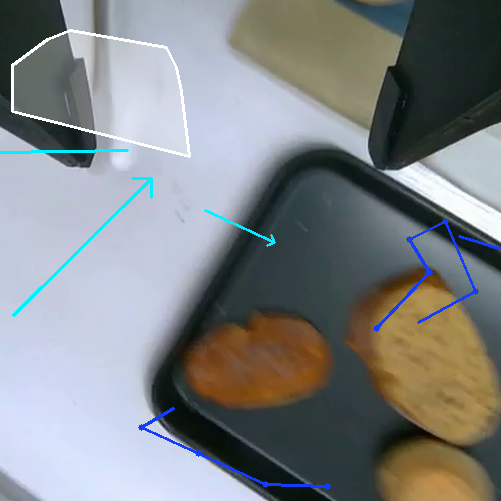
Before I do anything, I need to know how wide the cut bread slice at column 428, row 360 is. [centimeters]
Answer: 7.4
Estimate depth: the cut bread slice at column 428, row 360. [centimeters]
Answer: 33.1
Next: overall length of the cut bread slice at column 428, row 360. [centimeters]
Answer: 11.8
